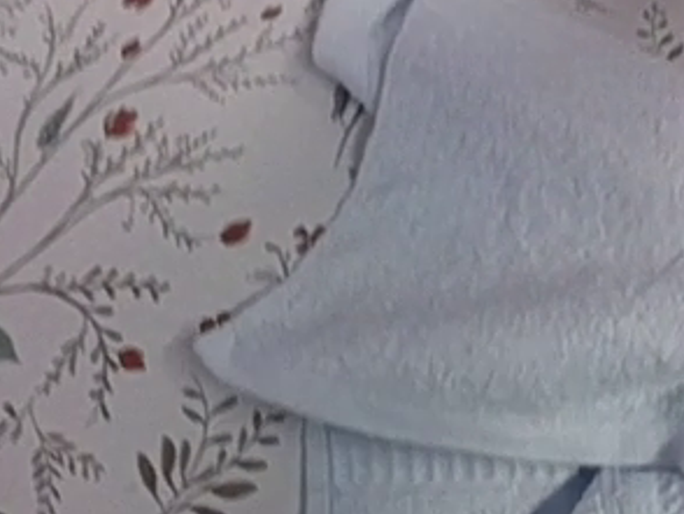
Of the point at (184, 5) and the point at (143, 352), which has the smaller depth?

In the comparison between the point at (184, 5) and the point at (143, 352), the closer to the camera is the point at (143, 352).

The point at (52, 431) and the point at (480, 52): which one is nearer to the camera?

For the point at (52, 431) versus the point at (480, 52), closer to the camera is the point at (52, 431).

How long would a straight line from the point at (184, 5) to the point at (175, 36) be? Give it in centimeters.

In the real scene, the point at (184, 5) and the point at (175, 36) are separated by 1.9 cm, point to point.

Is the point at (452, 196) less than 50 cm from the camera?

Yes

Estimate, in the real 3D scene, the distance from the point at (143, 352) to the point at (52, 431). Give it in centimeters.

The real-world distance between the point at (143, 352) and the point at (52, 431) is approximately 4.0 cm.

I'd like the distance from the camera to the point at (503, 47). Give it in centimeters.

The point at (503, 47) appears at a camera distance of 28.7 cm.

